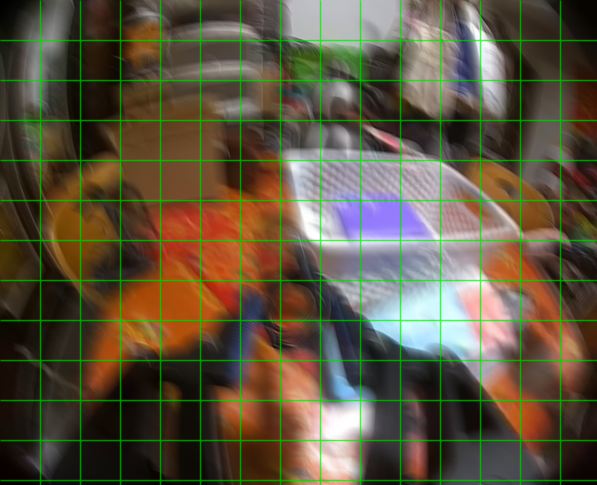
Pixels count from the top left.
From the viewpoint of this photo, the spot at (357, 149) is 42.3 centimeters away.
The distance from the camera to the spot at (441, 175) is 34.8 centimeters.
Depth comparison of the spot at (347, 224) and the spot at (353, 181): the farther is the spot at (353, 181).
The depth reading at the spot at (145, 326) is 22.6 centimeters.
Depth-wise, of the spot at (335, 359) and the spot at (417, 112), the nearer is the spot at (335, 359).
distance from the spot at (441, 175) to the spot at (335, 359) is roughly 36.2 centimeters
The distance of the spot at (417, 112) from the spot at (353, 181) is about 87.0 centimeters.
